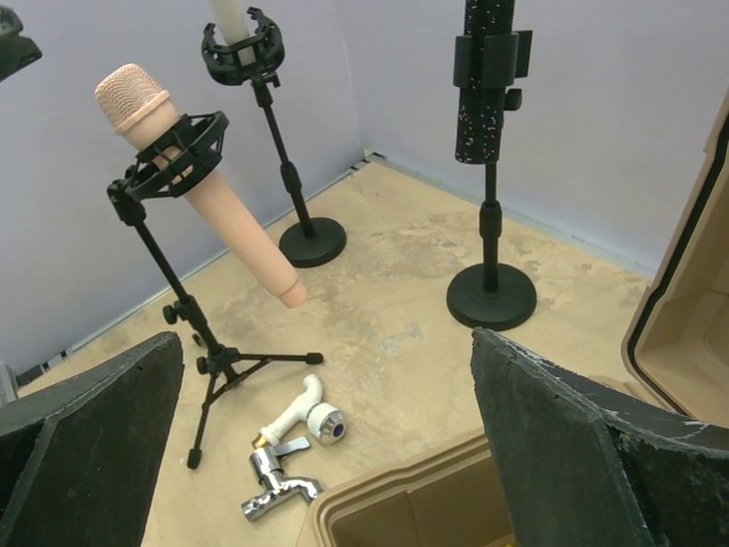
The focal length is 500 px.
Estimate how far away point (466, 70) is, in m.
0.399
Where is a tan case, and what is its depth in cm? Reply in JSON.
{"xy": [712, 341], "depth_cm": 30.0}
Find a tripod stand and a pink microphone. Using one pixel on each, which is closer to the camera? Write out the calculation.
Tripod stand: at (313, 239), depth ~ 78.1 cm
Pink microphone: at (136, 103), depth ~ 34.6 cm
Comparison: 34.6 < 78.1
Closer to the camera: pink microphone
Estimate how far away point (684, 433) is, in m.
0.071
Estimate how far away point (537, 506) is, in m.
0.104
